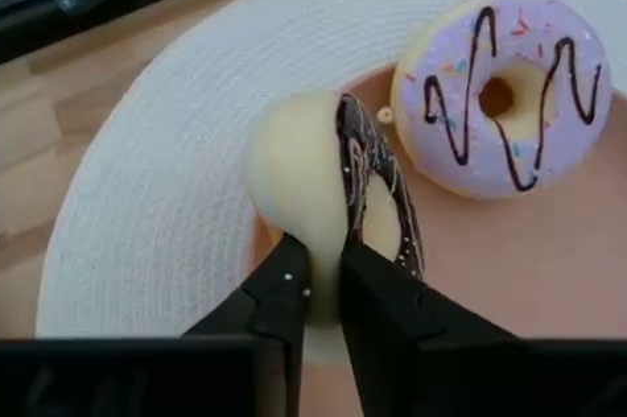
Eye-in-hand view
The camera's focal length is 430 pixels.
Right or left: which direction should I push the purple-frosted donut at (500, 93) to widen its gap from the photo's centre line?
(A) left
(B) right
B
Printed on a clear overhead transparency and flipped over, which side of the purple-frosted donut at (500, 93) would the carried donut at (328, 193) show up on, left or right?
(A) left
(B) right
B
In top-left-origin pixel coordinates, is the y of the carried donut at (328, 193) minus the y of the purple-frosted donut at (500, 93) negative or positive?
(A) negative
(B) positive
B
